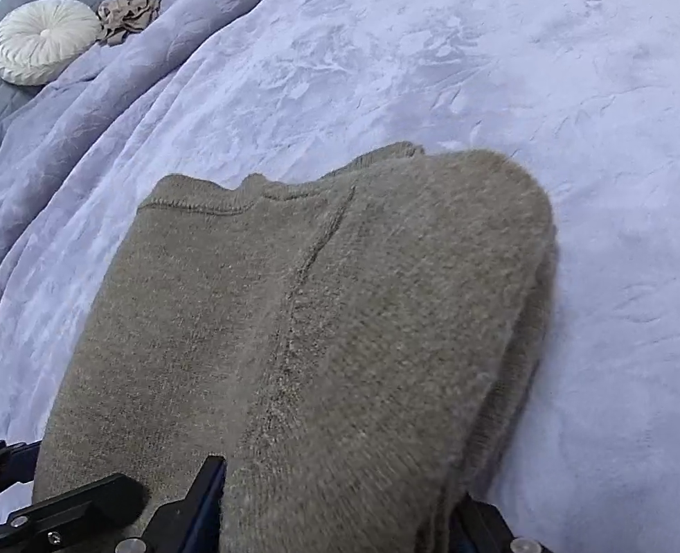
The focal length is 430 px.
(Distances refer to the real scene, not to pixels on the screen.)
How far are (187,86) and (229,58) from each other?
5.7cm

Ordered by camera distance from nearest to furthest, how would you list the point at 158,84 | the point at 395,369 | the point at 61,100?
the point at 395,369
the point at 158,84
the point at 61,100

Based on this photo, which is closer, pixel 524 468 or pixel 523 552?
pixel 523 552

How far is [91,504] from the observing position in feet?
0.396

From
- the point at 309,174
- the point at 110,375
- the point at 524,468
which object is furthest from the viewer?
the point at 309,174

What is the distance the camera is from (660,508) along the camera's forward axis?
0.083 meters

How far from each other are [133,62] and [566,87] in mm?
528

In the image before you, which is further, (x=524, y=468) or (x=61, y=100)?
(x=61, y=100)

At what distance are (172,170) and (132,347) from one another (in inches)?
8.14

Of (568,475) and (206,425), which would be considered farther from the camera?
(206,425)

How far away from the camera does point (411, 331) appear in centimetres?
9.2

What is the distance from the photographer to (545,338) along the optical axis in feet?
0.423

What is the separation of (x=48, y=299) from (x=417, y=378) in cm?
40.6

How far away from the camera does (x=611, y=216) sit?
13.9cm

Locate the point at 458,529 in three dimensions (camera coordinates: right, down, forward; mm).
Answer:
(27, 54, 78)

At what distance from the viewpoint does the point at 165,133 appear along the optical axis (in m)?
0.375

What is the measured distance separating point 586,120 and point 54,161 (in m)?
0.588

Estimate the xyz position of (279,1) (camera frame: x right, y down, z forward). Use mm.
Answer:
(-69, -349, 448)

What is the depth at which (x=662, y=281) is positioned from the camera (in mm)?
116

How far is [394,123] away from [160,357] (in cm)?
17.2

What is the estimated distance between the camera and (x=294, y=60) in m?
0.326

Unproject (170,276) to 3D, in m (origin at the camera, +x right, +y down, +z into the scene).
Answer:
(-0.079, -0.002, 0.188)

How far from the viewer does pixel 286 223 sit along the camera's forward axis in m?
0.177
